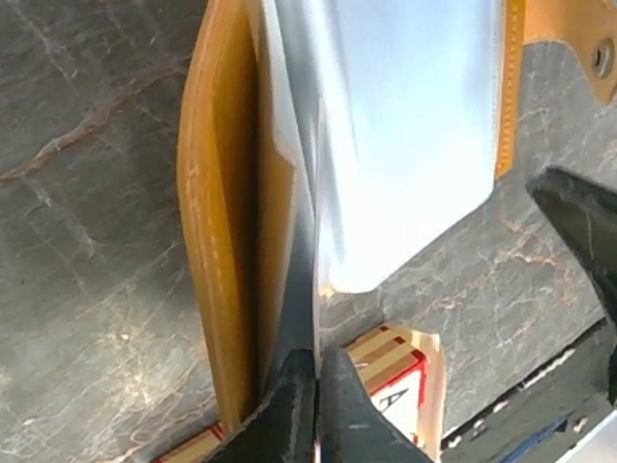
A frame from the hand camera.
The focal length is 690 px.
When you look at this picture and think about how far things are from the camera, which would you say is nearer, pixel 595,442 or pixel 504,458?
pixel 504,458
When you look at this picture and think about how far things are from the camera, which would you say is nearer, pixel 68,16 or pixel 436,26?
pixel 68,16
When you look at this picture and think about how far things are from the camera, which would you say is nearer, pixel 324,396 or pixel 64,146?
pixel 324,396
